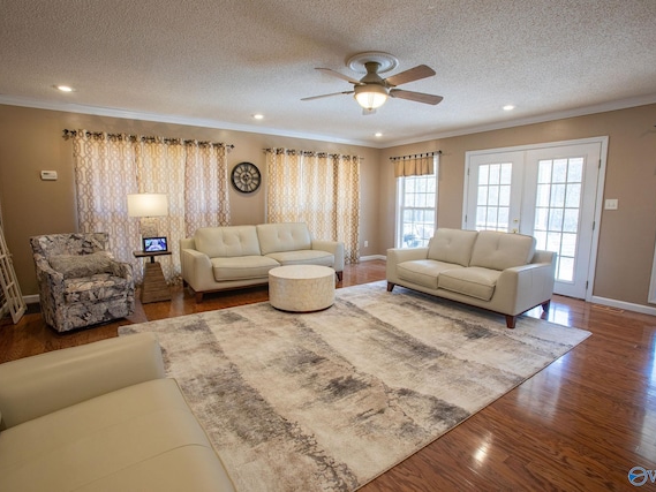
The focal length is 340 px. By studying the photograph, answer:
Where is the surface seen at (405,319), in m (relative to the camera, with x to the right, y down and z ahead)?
(0.82, 0.78, 3.58)

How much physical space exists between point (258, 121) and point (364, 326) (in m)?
3.51

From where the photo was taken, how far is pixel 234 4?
204 cm

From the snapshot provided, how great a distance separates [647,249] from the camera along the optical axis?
3802 millimetres

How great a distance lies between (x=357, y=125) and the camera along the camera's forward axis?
207 inches

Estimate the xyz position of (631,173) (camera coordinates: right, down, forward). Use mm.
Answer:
(3496, -837, 3890)

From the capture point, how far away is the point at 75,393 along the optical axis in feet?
4.54

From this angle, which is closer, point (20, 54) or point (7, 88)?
point (20, 54)

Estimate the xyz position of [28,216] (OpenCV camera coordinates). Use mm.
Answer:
(-3625, -361, 4111)

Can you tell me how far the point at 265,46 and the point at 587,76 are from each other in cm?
292

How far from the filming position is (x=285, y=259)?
4.73 meters

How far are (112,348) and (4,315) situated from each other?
337cm

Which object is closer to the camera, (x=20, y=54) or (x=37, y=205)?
(x=20, y=54)

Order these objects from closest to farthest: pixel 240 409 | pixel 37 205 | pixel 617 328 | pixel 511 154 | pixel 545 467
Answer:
pixel 545 467 < pixel 240 409 < pixel 617 328 < pixel 37 205 < pixel 511 154

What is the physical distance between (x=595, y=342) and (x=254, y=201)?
4813 millimetres

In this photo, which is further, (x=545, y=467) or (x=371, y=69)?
(x=371, y=69)

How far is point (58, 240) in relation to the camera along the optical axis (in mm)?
3662

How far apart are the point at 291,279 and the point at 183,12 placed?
2442 mm

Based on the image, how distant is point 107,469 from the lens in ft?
3.24

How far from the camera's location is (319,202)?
6.36 metres

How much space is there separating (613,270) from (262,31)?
15.2ft

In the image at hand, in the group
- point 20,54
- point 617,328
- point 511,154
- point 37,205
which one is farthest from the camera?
point 511,154

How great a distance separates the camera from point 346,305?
158 inches
